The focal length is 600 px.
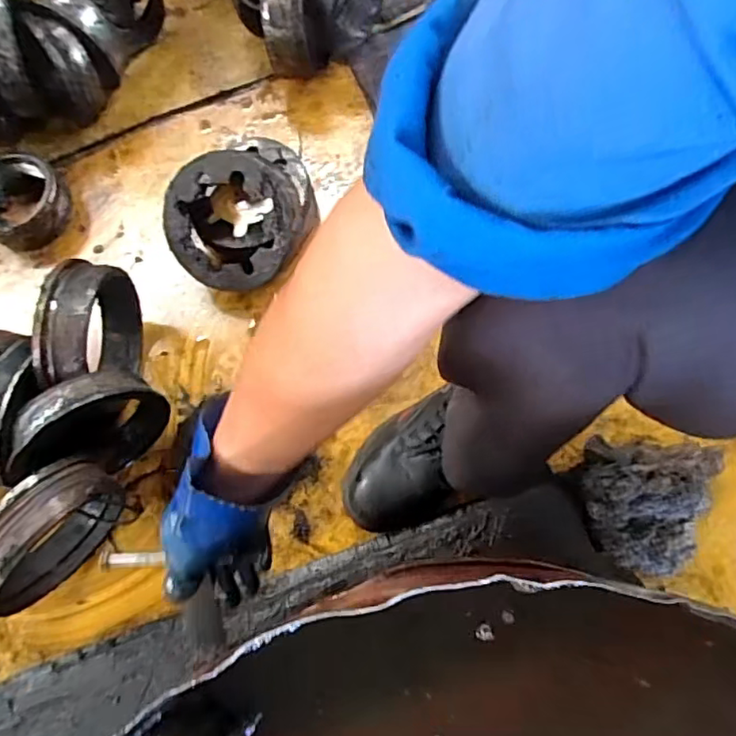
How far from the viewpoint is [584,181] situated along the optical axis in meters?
0.196

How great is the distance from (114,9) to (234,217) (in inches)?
14.89

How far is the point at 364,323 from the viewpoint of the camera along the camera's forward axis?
291 mm

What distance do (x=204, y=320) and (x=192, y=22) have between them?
495 millimetres

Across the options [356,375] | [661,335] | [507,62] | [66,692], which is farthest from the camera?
[66,692]

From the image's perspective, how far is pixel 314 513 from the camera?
71.5 cm

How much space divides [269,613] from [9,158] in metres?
0.709

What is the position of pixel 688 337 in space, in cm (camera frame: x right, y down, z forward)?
(12.6, -1.2, 24.1)

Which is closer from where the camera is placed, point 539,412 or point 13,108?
point 539,412

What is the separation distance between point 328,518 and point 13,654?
0.403m

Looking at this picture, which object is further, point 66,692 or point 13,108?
point 13,108

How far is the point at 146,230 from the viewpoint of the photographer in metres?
0.851

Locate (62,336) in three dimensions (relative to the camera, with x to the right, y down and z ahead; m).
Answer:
(-0.316, -0.032, 0.614)

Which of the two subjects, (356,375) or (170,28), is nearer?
(356,375)

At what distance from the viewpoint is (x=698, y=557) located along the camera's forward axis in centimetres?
68.6

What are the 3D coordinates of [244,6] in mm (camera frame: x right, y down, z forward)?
(-188, -543, 934)

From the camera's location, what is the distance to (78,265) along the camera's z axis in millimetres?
672

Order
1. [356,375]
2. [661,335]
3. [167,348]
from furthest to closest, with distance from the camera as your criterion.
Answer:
[167,348]
[356,375]
[661,335]

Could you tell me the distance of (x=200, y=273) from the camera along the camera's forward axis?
76.8cm

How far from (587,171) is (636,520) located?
57.8 centimetres

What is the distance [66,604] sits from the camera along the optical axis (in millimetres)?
696

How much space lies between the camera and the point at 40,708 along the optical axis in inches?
25.03

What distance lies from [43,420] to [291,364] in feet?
1.270
